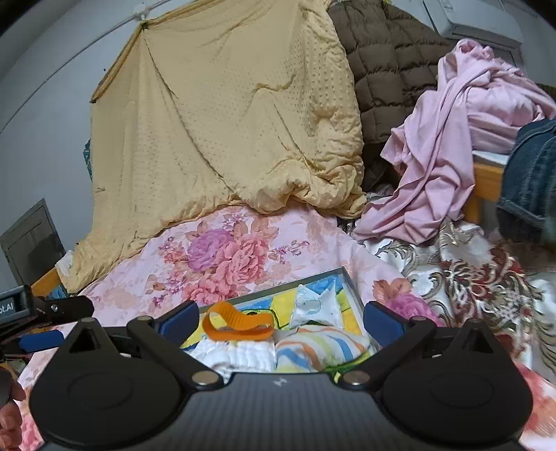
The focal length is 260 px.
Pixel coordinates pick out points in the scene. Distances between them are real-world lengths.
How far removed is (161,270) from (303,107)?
660 millimetres

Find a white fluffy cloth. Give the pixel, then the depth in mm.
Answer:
[236, 354], 289 mm

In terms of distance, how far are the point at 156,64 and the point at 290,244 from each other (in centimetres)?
101.2

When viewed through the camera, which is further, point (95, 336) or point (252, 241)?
point (252, 241)

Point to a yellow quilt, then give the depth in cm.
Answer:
[226,121], 85.4 cm

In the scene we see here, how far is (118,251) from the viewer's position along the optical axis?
743mm

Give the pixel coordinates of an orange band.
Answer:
(236,324)

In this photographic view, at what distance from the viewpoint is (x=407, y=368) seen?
55mm

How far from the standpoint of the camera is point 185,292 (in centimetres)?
59.3

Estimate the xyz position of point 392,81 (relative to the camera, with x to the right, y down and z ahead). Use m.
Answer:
(0.284, -0.412, 0.528)

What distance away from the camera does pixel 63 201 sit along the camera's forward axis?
1137 millimetres

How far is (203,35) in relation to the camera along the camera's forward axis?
84.7 cm

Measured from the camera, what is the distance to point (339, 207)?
68.1 centimetres

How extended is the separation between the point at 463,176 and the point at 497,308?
0.827ft

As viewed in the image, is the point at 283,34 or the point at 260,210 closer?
the point at 260,210

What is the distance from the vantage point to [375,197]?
0.70 meters

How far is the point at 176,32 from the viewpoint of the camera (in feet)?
2.77

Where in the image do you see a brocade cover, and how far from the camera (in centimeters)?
[469, 278], 25.6 centimeters

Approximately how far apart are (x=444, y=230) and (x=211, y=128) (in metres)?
0.81

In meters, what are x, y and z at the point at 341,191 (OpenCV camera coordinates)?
(0.150, -0.124, 0.629)

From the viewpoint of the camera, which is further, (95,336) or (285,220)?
(285,220)

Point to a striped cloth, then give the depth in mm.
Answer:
[320, 347], 294 mm
